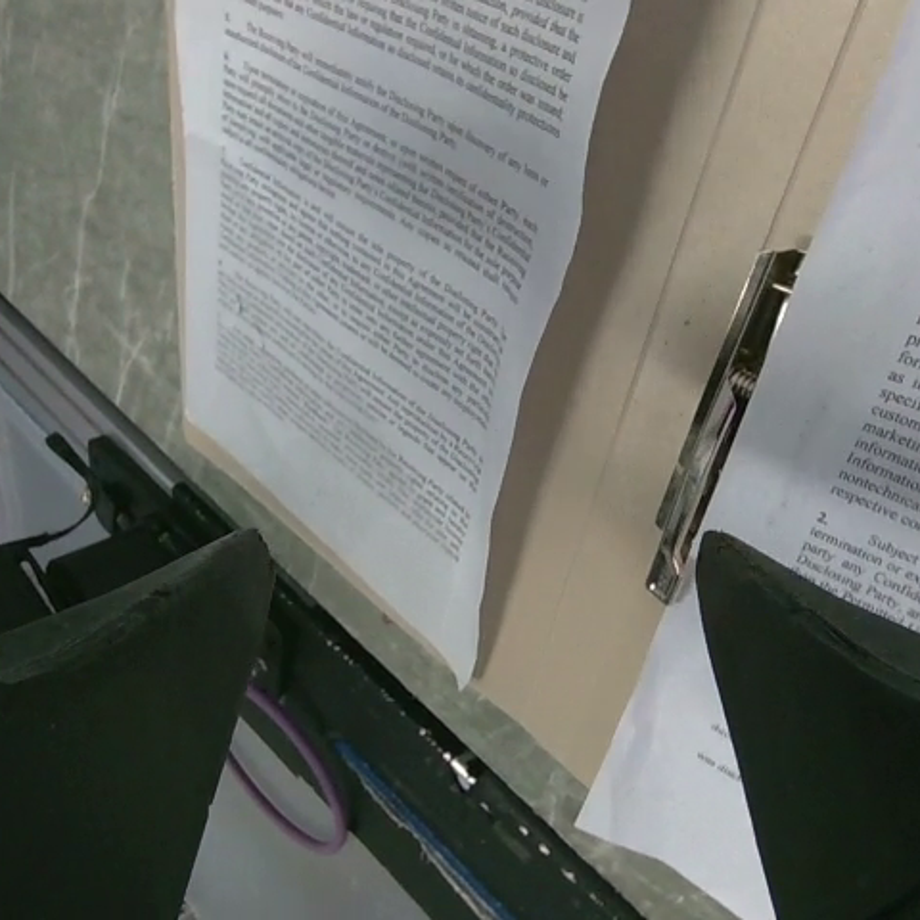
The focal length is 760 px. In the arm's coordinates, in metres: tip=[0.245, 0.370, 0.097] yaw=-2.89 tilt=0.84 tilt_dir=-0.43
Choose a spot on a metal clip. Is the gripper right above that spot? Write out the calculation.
Metal clip: at (767, 292)
Spot straight below the gripper: (681, 441)
Offset right in the image ≈ 0.019 m
Offset up in the image ≈ 0.043 m
Image right, in the arm's axes = (cos(yaw), sin(yaw)) = (cos(-2.89), sin(-2.89)) = (-0.969, -0.249)
Image up, in the arm's axes = (-sin(yaw), cos(yaw)) = (0.249, -0.969)
Move = offset right × image right + offset up × image up = 0.019 × (-0.969, -0.249) + 0.043 × (0.249, -0.969) = (-0.008, -0.046) m
Goal = tip + move = (0.245, 0.370) + (-0.008, -0.046) = (0.237, 0.324) m
Length of the move = √((-0.008)² + (-0.046)²) = 0.047 m
Lined up (within 0.02 m)? 0.047 ≥ 0.02, so no
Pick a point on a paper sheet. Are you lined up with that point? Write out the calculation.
Paper sheet: at (384, 161)
Spot straight below the gripper: (681, 441)
Offset right in the image ≈ -0.112 m
Offset up in the image ≈ 0.069 m
Image right, in the arm's axes = (cos(yaw), sin(yaw)) = (cos(-2.89), sin(-2.89)) = (-0.969, -0.249)
Image up, in the arm's axes = (-sin(yaw), cos(yaw)) = (0.249, -0.969)
Move = offset right × image right + offset up × image up = -0.112 × (-0.969, -0.249) + 0.069 × (0.249, -0.969) = (0.126, -0.039) m
Goal = tip + move = (0.245, 0.370) + (0.126, -0.039) = (0.371, 0.331) m
Length of the move = √(0.126² + (-0.039)²) = 0.132 m
Lined up (within 0.02 m)? 0.132 ≥ 0.02, so no
